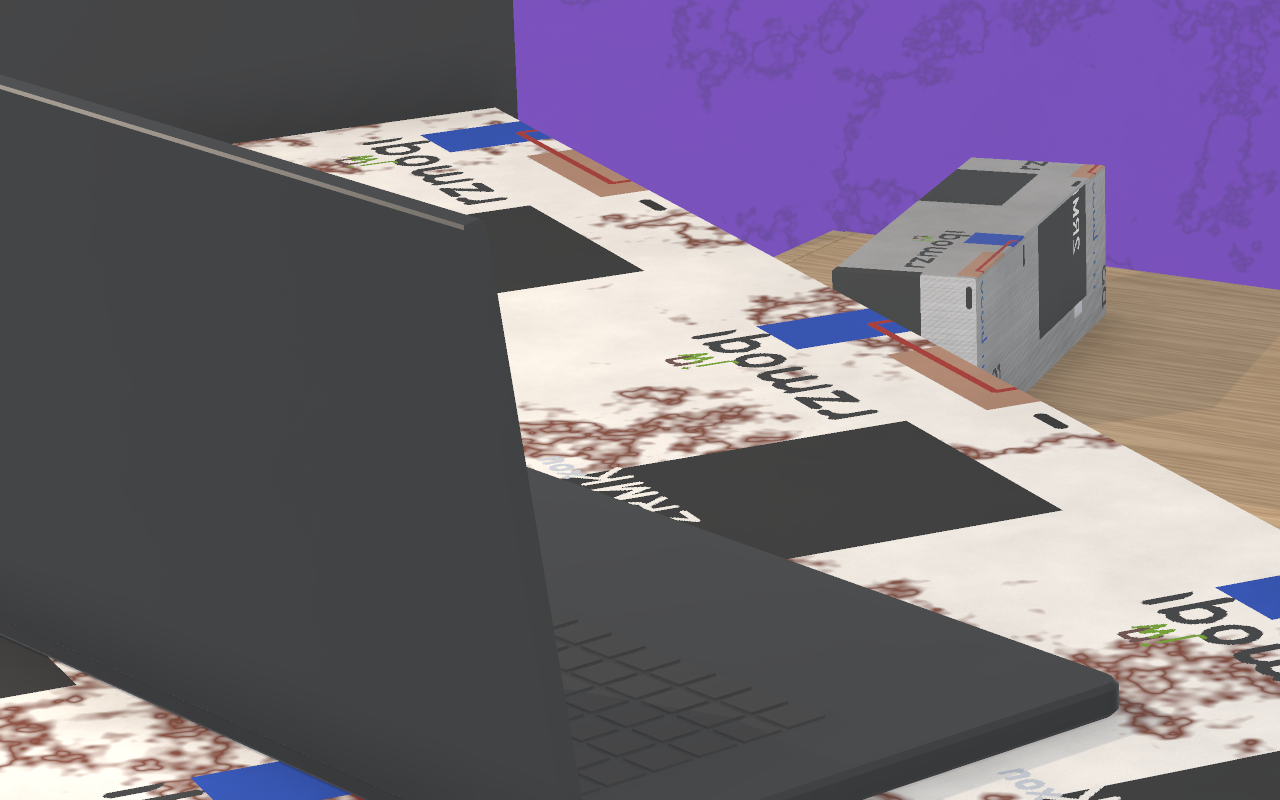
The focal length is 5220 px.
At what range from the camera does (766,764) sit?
169.1cm

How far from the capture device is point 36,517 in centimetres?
181.7

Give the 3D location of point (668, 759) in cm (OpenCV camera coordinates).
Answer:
(0.9, 11.7, 169.6)

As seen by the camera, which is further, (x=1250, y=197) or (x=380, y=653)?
(x=1250, y=197)

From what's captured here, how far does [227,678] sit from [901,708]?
0.226 metres

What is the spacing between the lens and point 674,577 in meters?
1.873

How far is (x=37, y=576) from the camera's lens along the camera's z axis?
6.013ft

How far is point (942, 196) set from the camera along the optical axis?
2.542 meters

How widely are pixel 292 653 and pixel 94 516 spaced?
0.113 metres

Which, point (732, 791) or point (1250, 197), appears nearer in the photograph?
point (732, 791)

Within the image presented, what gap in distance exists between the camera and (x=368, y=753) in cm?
169.1

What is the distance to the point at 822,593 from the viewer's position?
1.851m

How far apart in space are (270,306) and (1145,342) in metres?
0.994

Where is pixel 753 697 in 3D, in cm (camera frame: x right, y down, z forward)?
(3.8, 10.0, 174.9)

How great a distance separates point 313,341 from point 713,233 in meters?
0.755

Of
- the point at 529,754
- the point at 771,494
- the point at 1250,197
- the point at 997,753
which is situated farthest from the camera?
the point at 1250,197

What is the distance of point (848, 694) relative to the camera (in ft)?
5.745
